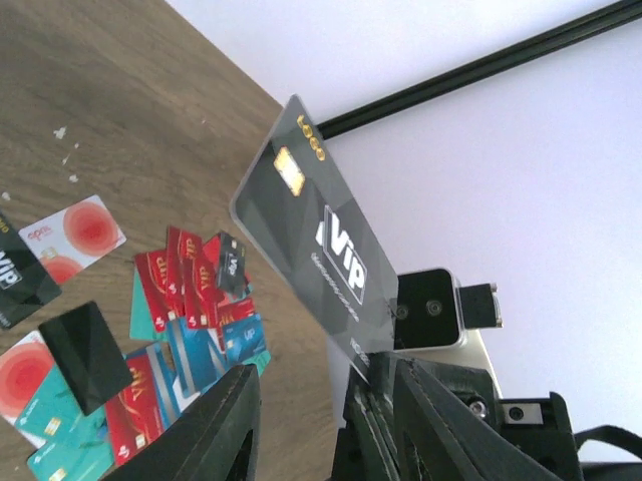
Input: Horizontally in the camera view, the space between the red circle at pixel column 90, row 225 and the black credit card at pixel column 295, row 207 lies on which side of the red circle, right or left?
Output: Right.
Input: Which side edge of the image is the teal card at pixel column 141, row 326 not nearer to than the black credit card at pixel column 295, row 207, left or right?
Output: Right.
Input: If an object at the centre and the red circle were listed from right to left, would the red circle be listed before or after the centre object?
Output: After.
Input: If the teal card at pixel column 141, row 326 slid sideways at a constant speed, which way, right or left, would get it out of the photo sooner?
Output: Left.
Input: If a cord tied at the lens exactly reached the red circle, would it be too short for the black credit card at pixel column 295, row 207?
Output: No.
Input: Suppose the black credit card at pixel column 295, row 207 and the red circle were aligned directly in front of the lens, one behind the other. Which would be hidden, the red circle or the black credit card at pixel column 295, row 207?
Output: The red circle.
